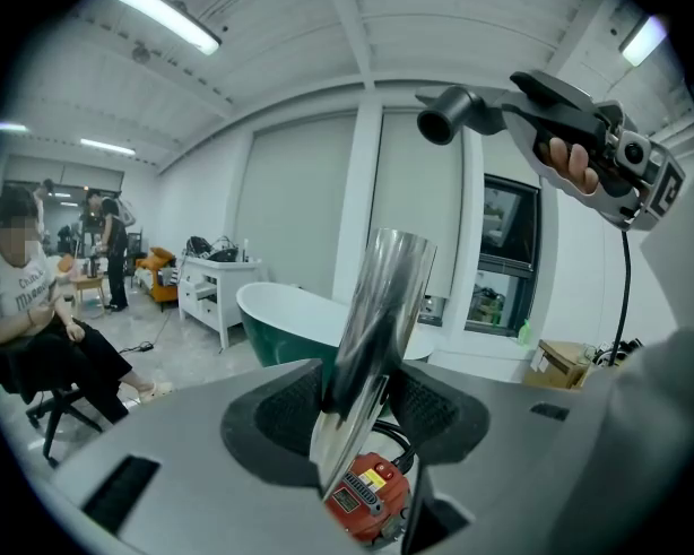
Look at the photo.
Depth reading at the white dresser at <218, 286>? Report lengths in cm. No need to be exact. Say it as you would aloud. one hundred twenty-six centimetres
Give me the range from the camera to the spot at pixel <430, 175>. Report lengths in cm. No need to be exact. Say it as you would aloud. one hundred twenty-seven centimetres
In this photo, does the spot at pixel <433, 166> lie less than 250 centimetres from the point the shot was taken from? yes
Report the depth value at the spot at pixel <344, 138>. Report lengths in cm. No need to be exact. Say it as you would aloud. one hundred forty-seven centimetres
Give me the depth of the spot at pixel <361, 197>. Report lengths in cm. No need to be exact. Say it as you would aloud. one hundred thirty-three centimetres
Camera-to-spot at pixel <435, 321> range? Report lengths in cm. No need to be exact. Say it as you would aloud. one hundred forty-four centimetres
